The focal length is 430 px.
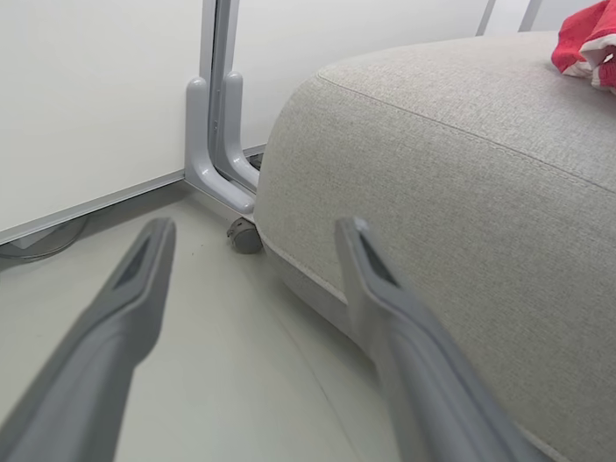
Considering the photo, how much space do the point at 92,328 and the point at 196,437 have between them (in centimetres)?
44.8

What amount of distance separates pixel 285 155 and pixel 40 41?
1.040 feet

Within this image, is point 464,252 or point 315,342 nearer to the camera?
point 464,252

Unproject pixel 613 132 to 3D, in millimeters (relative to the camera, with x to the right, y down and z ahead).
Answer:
(245, -79, 354)

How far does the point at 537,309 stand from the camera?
351 millimetres

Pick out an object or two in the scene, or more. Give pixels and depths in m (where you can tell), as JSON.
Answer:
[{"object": "grey post", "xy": [210, 119], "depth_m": 0.747}, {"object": "caster", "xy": [244, 235]}, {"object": "seat", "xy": [540, 247], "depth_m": 0.338}]

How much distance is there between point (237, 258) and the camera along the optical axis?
0.701 m

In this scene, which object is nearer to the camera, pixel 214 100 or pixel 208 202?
pixel 214 100

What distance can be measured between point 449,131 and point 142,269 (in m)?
0.345

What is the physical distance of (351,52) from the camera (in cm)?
95.5

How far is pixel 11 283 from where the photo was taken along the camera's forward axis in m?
0.571

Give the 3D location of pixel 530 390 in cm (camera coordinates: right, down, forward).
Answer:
(18.3, 13.1, 37.7)

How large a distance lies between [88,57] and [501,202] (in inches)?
19.76

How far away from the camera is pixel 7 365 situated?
478 mm

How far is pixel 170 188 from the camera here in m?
0.821

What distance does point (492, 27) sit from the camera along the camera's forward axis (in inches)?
54.47

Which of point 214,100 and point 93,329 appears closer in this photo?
point 93,329

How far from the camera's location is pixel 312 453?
1.558 ft
